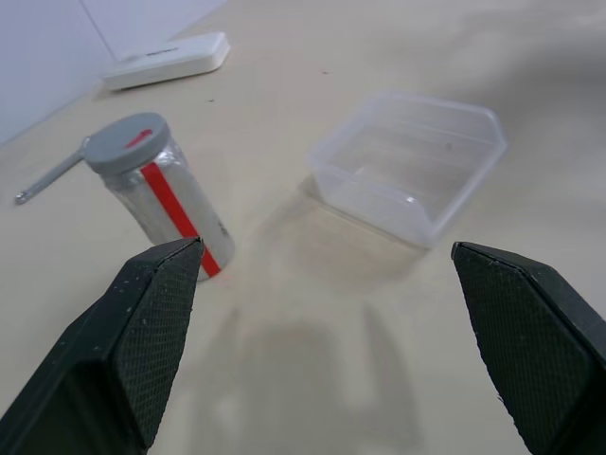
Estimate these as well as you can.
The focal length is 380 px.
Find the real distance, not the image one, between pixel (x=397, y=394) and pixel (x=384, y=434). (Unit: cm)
2.0
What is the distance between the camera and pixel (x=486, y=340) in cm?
8.4
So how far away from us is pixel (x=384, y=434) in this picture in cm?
17.1
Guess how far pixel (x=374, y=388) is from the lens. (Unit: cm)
18.9
